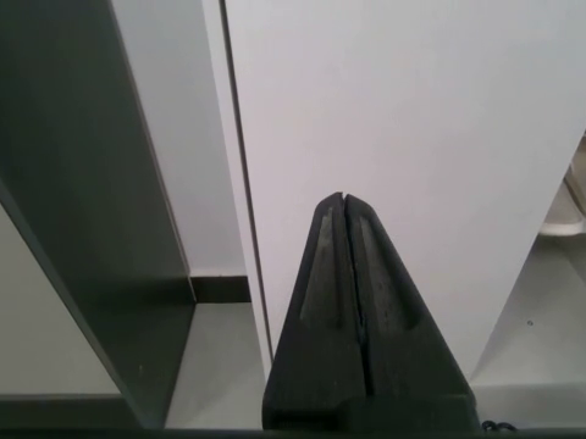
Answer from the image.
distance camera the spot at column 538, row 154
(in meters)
0.293 m
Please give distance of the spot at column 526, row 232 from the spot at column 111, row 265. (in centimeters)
43.6 cm
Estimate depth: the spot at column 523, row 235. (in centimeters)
34.2 cm
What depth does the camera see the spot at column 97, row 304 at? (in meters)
0.454 m
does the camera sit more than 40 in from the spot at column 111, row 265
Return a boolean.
false
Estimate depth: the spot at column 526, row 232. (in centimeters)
33.9 cm
